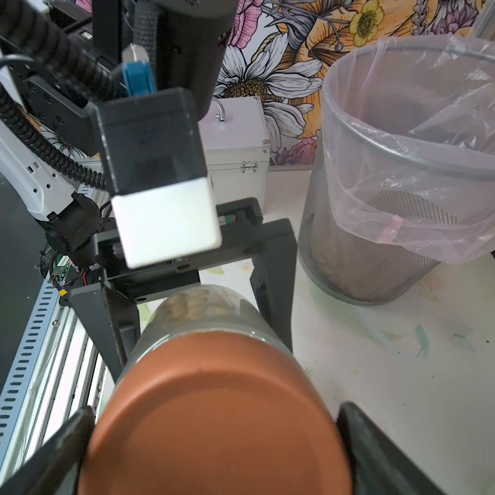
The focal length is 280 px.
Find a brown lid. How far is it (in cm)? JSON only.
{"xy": [215, 420], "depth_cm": 7.4}
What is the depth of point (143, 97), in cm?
8.0
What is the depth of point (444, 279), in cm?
50.6
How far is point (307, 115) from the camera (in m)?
0.63
